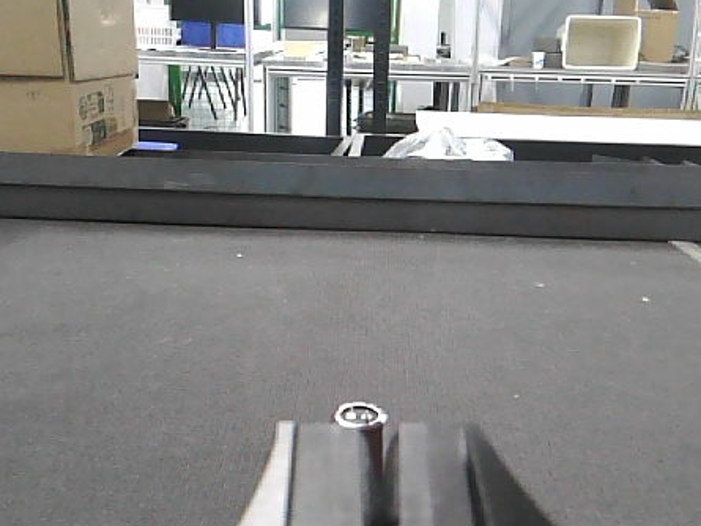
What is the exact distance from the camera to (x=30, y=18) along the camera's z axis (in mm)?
890

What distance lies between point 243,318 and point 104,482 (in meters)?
0.239

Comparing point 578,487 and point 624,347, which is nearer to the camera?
point 578,487

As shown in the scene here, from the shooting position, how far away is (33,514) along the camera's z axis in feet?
1.266

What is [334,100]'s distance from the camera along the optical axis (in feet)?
6.233

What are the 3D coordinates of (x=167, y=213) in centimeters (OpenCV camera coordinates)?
(-21.4, -5.8, 91.5)

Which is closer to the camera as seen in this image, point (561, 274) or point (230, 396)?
point (230, 396)

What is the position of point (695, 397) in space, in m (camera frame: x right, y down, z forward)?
(0.234, 0.092, 0.520)

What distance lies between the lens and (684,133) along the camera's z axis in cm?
218.8

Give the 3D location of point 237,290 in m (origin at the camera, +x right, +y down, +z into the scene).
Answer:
(-0.102, 0.025, 0.701)

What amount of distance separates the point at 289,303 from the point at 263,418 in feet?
0.667

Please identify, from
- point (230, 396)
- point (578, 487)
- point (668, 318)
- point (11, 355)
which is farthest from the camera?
point (668, 318)

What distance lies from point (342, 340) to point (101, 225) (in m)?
0.431

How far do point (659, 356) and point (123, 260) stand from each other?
0.506 metres

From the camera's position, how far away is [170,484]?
41.0cm

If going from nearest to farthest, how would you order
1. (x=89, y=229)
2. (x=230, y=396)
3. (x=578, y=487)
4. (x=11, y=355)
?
(x=578, y=487) → (x=230, y=396) → (x=11, y=355) → (x=89, y=229)

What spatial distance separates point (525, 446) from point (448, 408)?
59mm

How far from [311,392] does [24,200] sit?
56.3 cm

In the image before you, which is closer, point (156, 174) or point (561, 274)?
point (561, 274)

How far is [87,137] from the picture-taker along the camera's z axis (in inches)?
38.45

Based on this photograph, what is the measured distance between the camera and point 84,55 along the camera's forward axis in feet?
3.102

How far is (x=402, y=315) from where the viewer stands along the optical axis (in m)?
0.648

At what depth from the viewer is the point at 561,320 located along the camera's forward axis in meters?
0.646
